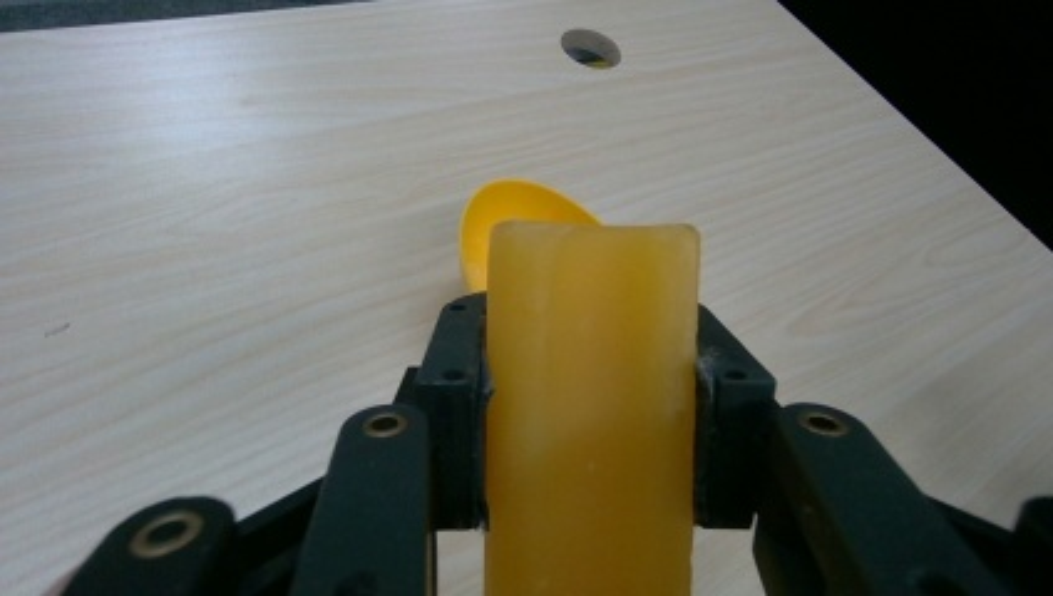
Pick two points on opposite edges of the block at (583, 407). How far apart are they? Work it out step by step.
Actual span ≈ 3.0 cm
Edge pixels: (491, 407), (694, 409)
Apparent span = √((694 − 491)² + (409 − 407)²) = 203 px
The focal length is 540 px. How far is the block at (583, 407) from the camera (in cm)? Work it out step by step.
Distance = focal length × actual span / apparent span = 540 × 3.0 / 203 = 8.0 cm
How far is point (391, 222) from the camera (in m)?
0.29
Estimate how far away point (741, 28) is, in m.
0.47
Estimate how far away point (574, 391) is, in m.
0.08
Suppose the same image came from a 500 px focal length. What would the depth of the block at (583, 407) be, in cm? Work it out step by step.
Distance = focal length × actual span / apparent span = 500 × 3.0 / 203 = 7.4 cm
